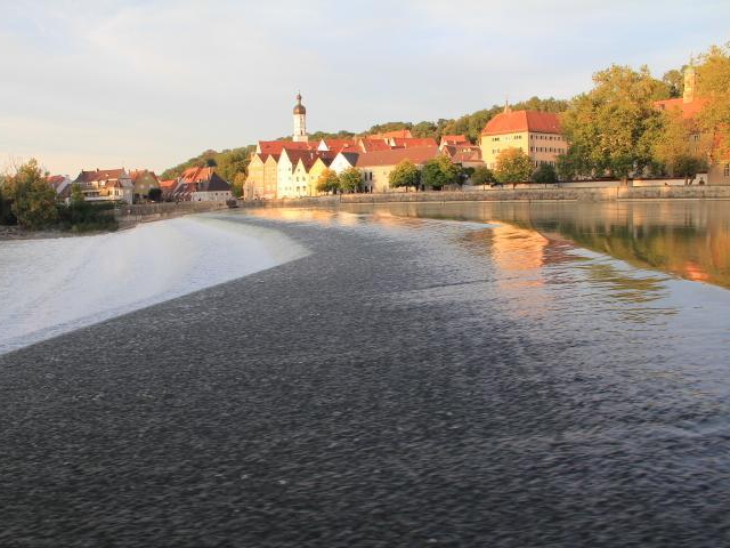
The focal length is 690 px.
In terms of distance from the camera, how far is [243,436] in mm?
6881

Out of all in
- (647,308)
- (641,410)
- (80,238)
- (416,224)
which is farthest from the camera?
(80,238)

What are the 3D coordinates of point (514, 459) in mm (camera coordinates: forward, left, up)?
(5943, -1291, -1595)

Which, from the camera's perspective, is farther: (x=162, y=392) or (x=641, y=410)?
(x=162, y=392)

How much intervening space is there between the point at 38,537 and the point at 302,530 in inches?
75.5

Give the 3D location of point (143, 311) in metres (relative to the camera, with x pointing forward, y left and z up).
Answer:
(15.73, 5.06, -0.85)

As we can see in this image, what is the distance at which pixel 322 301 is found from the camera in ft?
50.6

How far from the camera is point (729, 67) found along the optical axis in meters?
73.8

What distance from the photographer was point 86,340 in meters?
12.3

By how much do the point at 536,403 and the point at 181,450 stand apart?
12.1 ft

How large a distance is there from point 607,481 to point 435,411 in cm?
222

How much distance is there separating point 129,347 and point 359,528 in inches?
303

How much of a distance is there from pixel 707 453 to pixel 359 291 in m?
11.4

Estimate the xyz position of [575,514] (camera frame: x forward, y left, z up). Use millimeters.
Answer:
(4944, -1506, -1719)

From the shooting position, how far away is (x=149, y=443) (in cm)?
681

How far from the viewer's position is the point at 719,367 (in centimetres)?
848

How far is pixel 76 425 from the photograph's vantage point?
7495 millimetres

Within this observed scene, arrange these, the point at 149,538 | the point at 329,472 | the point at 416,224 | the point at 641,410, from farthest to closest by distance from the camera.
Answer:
1. the point at 416,224
2. the point at 641,410
3. the point at 329,472
4. the point at 149,538

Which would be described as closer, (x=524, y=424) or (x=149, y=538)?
(x=149, y=538)

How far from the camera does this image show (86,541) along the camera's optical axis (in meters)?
4.88

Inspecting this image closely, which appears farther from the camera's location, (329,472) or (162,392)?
(162,392)

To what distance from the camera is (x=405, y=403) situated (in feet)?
25.2

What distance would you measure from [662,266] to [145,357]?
1374 centimetres
